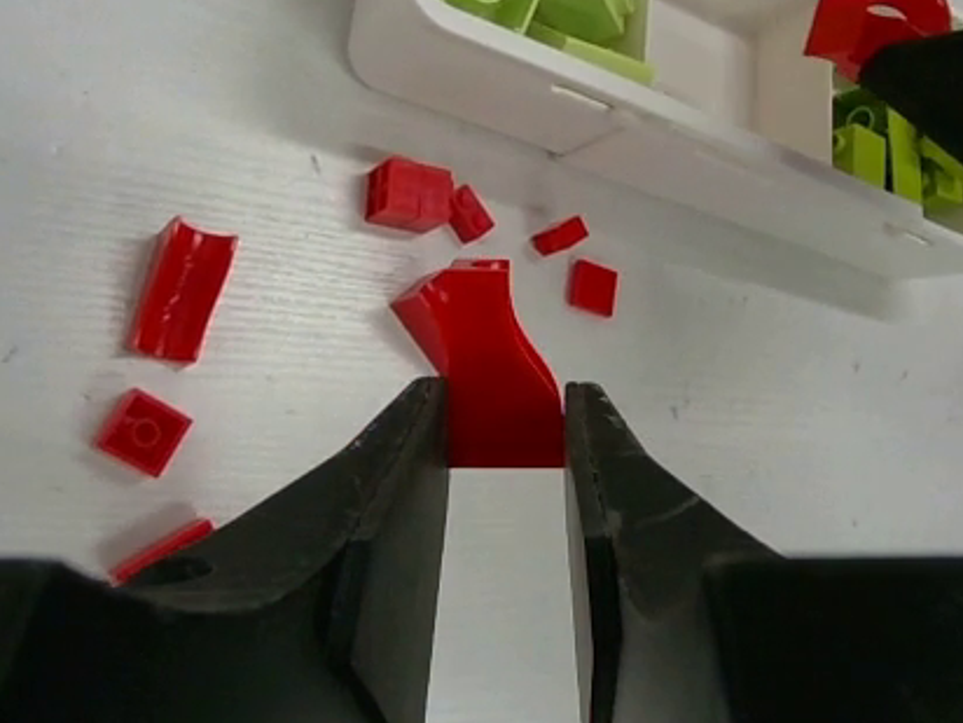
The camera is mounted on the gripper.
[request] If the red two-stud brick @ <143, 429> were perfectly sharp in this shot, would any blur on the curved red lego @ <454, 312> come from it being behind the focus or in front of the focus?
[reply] in front of the focus
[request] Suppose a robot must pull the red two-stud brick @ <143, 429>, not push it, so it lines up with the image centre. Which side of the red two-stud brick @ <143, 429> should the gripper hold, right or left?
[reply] right
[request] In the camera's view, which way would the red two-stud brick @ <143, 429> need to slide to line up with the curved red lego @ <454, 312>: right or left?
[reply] right
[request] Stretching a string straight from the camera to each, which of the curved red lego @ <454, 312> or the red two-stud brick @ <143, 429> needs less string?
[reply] the curved red lego
